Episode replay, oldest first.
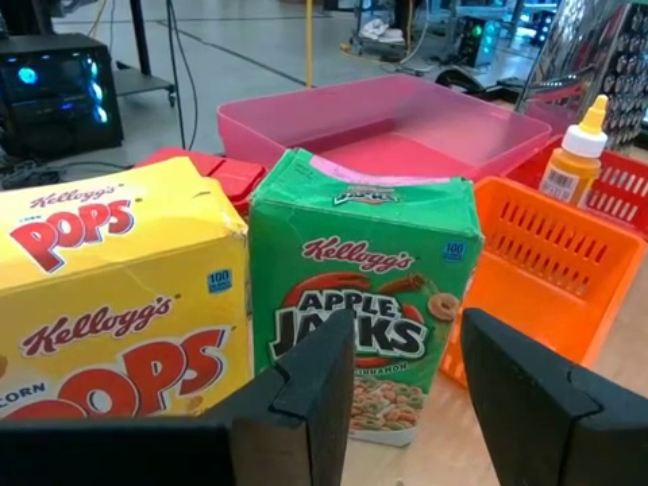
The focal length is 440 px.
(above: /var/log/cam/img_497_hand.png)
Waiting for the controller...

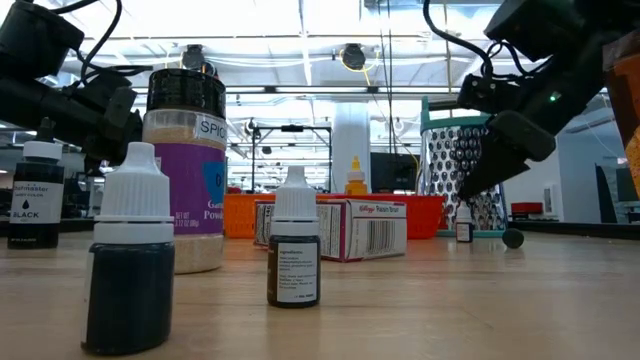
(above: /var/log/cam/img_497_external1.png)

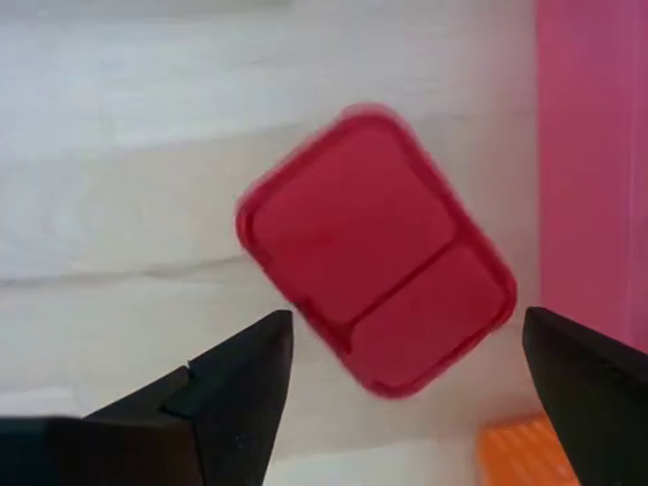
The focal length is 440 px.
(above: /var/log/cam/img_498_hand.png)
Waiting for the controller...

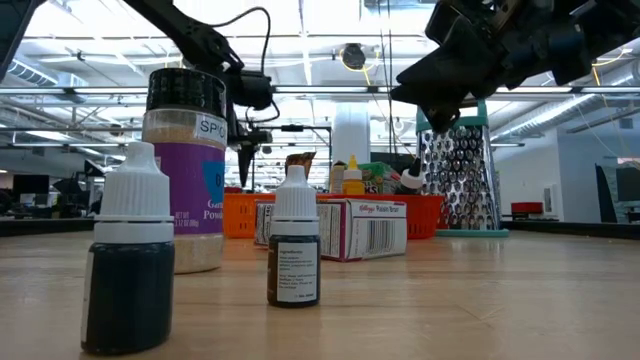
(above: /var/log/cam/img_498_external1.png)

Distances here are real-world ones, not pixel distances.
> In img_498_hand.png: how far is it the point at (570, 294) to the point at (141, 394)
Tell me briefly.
About 0.178 metres apart.
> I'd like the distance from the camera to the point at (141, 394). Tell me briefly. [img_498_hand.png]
Maybe 0.067 metres.
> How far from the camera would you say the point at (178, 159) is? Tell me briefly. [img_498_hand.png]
The point at (178, 159) sits about 0.175 metres away.
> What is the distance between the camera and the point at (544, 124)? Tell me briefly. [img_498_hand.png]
Its depth is about 0.171 metres.
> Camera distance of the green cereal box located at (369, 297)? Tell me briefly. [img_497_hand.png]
Close to 0.146 metres.
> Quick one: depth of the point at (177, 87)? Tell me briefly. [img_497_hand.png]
Approximately 2.677 metres.
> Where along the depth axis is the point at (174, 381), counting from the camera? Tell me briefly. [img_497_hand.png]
Its depth is about 0.142 metres.
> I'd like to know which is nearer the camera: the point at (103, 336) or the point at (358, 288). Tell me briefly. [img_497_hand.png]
That's the point at (103, 336).
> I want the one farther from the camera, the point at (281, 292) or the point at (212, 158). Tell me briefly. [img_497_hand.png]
The point at (212, 158) is deeper.
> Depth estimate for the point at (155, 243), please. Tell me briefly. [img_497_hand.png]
It's about 0.114 metres away.
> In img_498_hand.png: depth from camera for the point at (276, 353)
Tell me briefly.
Around 0.092 metres.
